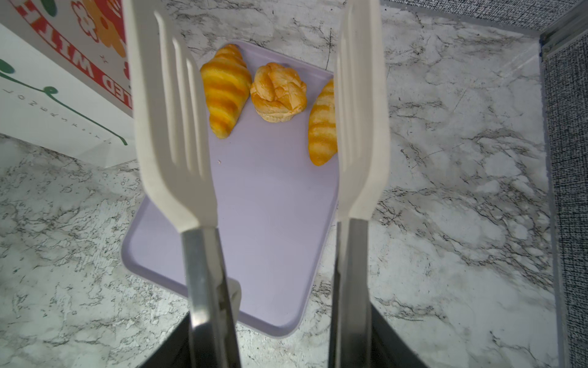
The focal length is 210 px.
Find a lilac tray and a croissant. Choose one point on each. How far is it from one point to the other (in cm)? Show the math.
Lilac tray: pixel (276, 194), depth ≈ 31.4 cm
Croissant: pixel (225, 74), depth ≈ 30.5 cm
Offset in the image plane ≈ 18.3 cm
Depth offset = 31.4 − 30.5 = 0.9 cm
Distance = √(offset in the image plane² + depth offset²) = √(18.3² + 0.9²) = 18.3 cm
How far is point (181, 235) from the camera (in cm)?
6.8
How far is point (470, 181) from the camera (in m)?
0.327
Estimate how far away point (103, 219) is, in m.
0.306
